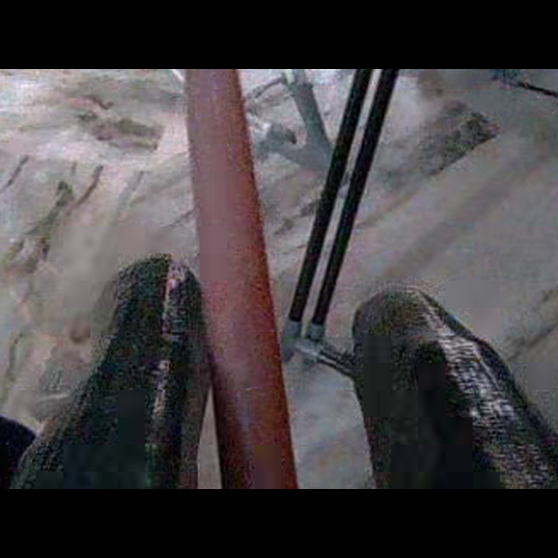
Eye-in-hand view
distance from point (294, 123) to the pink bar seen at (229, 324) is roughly 1.095 metres
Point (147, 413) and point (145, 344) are 0.015 metres apart.
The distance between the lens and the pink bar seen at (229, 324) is 0.095 metres.
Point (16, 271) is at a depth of 0.986 metres.
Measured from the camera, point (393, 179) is 1.082 metres away.
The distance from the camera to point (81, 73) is 1.253 metres.
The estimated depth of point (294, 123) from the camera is 1.157 metres.
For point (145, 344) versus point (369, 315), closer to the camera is point (145, 344).
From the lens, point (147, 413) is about 0.066 metres away.
